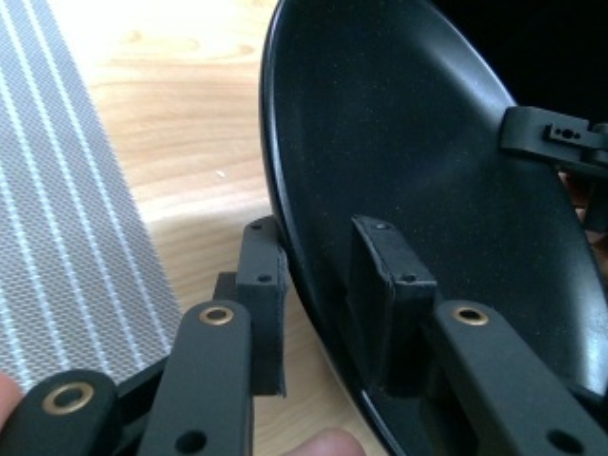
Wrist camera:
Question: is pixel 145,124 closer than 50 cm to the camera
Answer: Yep.

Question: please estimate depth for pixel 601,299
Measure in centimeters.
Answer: Approx. 20.9 cm.

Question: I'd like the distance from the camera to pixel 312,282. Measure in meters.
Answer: Approx. 0.095 m.

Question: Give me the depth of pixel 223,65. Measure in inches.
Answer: Approx. 11.3 in.

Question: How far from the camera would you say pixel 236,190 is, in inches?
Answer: Approx. 9.4 in.

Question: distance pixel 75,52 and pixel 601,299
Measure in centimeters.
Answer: Approx. 30.0 cm.

